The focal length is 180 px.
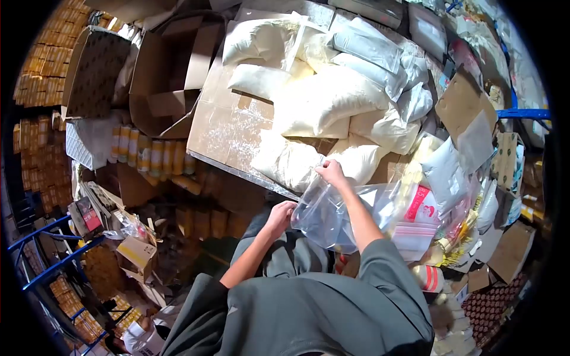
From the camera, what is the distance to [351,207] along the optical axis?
1.464ft

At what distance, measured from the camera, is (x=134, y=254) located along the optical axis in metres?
0.835

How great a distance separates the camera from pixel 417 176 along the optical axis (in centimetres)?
53.9

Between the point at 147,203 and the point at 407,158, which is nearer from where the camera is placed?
the point at 407,158

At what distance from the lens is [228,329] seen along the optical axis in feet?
0.606

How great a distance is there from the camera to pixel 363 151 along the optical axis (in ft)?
1.948

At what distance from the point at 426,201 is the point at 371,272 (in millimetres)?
478

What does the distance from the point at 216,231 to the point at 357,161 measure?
1365mm

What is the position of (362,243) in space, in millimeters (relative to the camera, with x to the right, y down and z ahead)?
(204, 165, 385)

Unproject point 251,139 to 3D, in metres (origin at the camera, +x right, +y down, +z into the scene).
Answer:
(-0.108, -0.148, 0.730)

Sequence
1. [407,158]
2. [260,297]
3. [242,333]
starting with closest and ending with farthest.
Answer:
[242,333], [260,297], [407,158]

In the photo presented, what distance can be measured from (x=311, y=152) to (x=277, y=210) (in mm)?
218

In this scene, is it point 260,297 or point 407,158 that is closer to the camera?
point 260,297

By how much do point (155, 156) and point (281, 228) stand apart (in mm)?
902

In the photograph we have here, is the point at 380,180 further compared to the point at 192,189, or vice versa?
the point at 192,189

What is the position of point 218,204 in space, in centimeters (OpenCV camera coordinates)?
(-54.0, 26.4, 159.6)

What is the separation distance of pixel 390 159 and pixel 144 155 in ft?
4.222

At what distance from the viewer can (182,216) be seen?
133.2cm

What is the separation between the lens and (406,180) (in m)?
0.615

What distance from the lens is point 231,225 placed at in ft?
5.399

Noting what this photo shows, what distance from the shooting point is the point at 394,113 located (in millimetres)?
527

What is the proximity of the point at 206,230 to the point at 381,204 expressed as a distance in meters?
1.359

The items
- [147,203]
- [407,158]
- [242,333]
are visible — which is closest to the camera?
[242,333]
